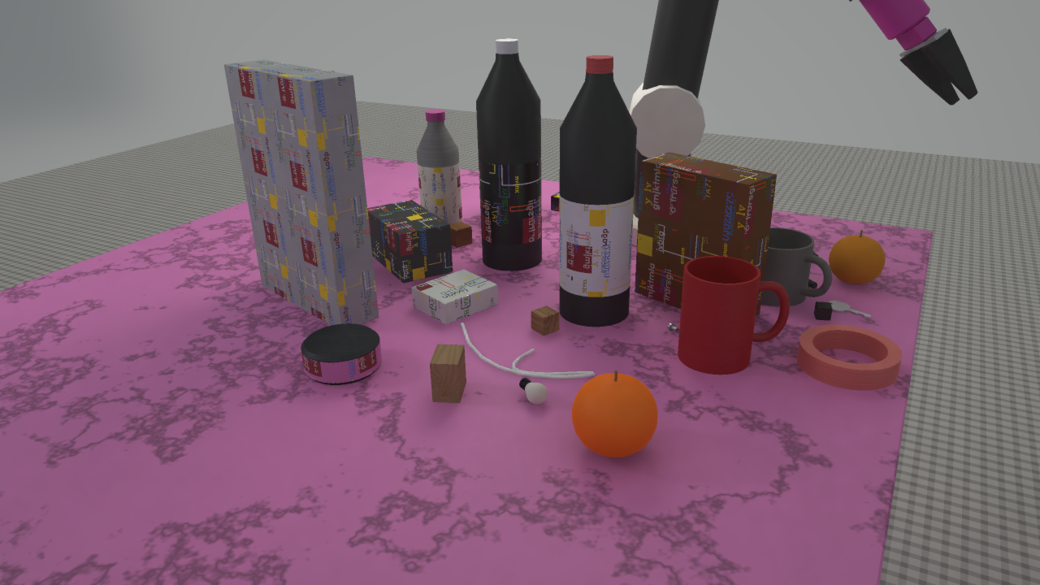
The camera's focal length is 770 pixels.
Not the pixel distance, the real one: how far is point (1029,531) from the box at (410,240)? Roughly is fine.
=> Just about 162 cm.
How much further from the camera does the cube at (461,234) appear to be than the can at (341,353)? Roughly is fine.
=> Approximately 37 cm.
Check whether the distance from the camera to point (1029,531) exceeds 100 cm.
=> yes
Estimate the true distance between the can at (341,353) and the cube at (461,234). Roughly is fine.
=> That's roughly 41 cm.
Given 200 cm, is the box at (410,240) nearer the camera than that?
=> yes
Point (516,256) or point (594,381): which one is farther away from the camera?
=> Point (516,256) is the more distant one.
